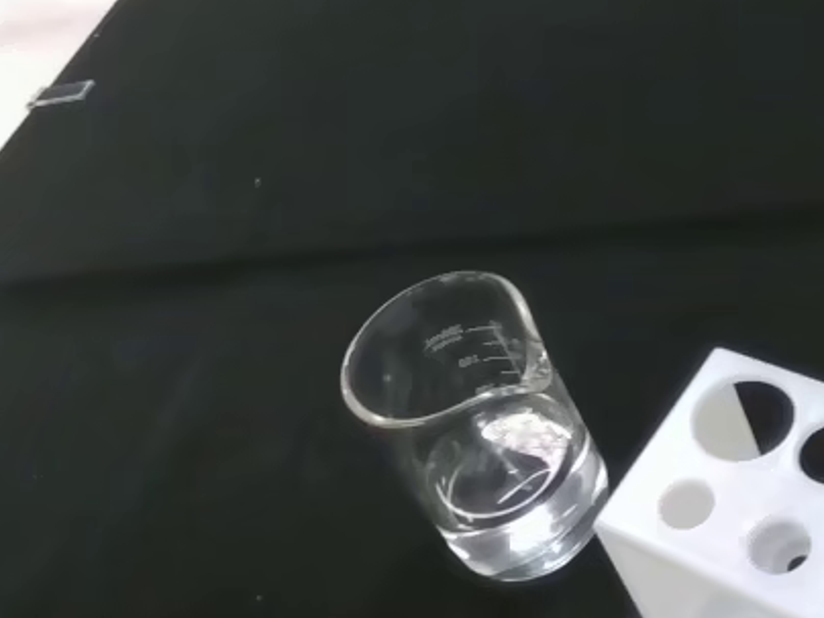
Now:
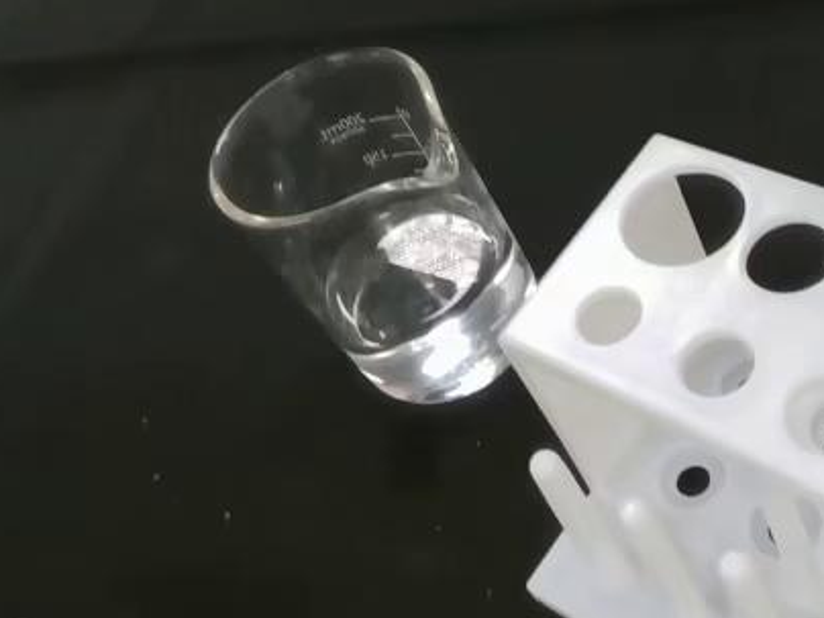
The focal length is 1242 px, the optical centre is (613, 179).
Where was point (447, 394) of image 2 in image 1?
[530, 571]
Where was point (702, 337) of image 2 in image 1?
[765, 522]
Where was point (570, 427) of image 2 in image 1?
[650, 601]
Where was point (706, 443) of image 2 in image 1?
[773, 615]
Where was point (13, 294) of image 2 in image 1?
[131, 483]
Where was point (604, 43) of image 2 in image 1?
[655, 253]
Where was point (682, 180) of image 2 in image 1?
[739, 387]
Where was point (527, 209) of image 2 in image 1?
[593, 403]
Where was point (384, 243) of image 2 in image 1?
[480, 438]
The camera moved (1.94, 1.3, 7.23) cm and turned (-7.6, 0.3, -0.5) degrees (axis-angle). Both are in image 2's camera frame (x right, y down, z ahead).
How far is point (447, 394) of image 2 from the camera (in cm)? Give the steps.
In image 1: (530, 571)
Lens distortion: small
Without the rotation = (530, 571) rotated by (7.6, -0.3, 0.5) degrees = (524, 396)
Parallax in x = 524 - 447 = 77 px
Pixels from centre = 524 - 613 = -89 px
Depth = (focal length * move right - pixels from centre * move ahead) / parallax = (1242 * 1.94 - (-89) * 7.23) / 77 = (2409.48 - (-643.47)) / 77 = 3052.95 / 77 = 39.6 cm
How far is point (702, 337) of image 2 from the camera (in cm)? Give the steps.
In image 1: (765, 522)
Lens distortion: small
Without the rotation = (765, 522) rotated by (7.6, -0.3, 0.5) degrees = (752, 351)
Parallax in x = 752 - 702 = 50 px
Pixels from centre = 752 - 613 = 139 px
Depth = (focal length * move right - pixels from centre * move ahead) / parallax = (1242 * 1.94 - 139 * 7.23) / 50 = (2409.48 - 1004.97) / 50 = 1404.51 / 50 = 28.1 cm
